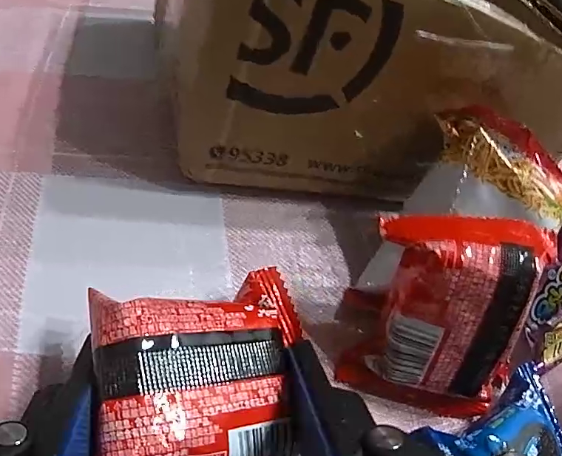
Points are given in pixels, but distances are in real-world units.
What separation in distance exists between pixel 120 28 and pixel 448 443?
1.021 ft

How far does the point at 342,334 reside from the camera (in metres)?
0.193

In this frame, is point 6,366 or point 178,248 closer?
point 6,366

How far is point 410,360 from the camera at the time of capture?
16.1cm

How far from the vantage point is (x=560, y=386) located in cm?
22.4

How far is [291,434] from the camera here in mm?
107

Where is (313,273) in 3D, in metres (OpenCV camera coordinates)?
(0.015, 0.020, 0.208)

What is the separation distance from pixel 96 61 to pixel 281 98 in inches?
5.79

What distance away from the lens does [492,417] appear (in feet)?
0.529

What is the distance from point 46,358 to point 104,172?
96 millimetres

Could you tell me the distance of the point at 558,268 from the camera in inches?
7.74

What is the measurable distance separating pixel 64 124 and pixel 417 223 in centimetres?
17.6

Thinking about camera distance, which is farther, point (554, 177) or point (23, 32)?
point (23, 32)

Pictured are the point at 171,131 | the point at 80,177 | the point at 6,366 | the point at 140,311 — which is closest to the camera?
the point at 140,311

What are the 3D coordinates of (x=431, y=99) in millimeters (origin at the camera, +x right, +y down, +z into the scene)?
(68, -56, 189)

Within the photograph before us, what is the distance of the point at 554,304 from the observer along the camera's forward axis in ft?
0.648

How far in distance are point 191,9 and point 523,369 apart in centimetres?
21.3

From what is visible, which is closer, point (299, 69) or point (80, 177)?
point (299, 69)

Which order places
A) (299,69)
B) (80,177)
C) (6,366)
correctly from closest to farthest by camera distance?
1. (6,366)
2. (299,69)
3. (80,177)

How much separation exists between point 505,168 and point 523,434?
10.7cm

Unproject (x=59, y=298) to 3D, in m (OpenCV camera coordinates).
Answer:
(-0.083, 0.027, 0.158)

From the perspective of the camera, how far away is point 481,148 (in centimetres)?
17.7

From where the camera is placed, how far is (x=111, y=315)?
105 millimetres
